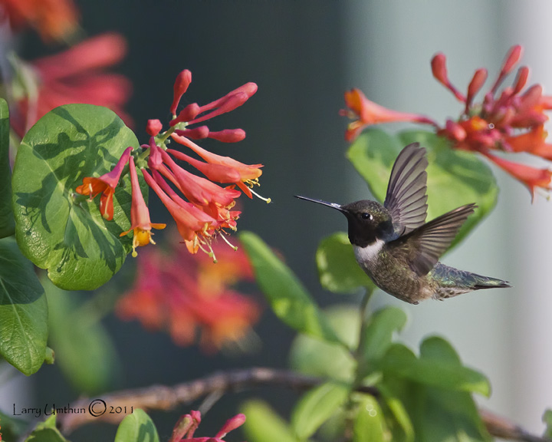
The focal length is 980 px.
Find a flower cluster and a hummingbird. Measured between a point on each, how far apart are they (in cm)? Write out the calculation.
Flower cluster: pixel (180, 183), depth: about 35.7 cm
Hummingbird: pixel (409, 236), depth: about 39.1 cm
Gap across the image: about 9.0 cm
Depth gap = 39.1 - 35.7 = 3.4 cm
Straight-line distance = sqrt(gap across the image^2 + depth gap^2) = sqrt(9.0^2 + 3.4^2) = 9.6 cm
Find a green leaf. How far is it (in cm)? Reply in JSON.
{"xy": [57, 201], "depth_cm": 34.3}
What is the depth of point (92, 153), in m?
0.350
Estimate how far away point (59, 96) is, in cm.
50.1
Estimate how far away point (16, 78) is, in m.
0.458
